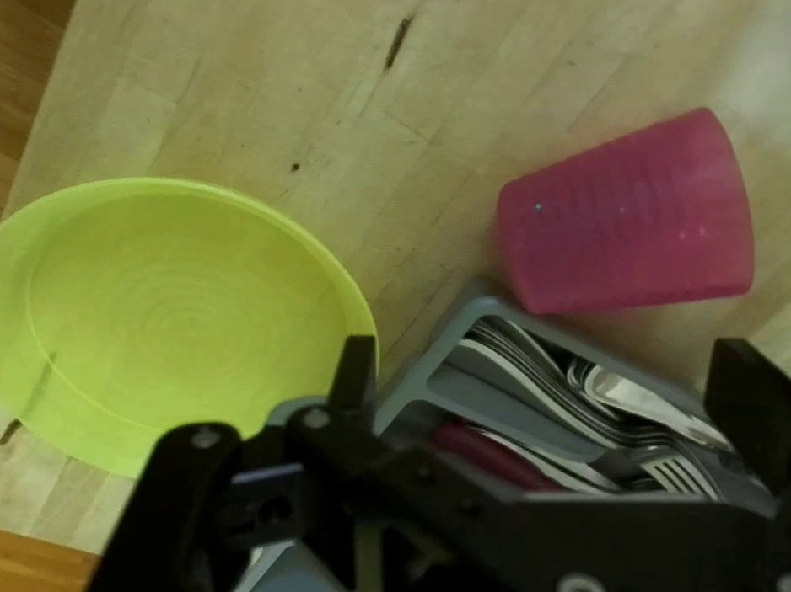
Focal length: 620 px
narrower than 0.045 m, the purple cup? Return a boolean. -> false
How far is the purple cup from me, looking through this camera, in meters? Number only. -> 0.198
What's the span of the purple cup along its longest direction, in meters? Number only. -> 0.086
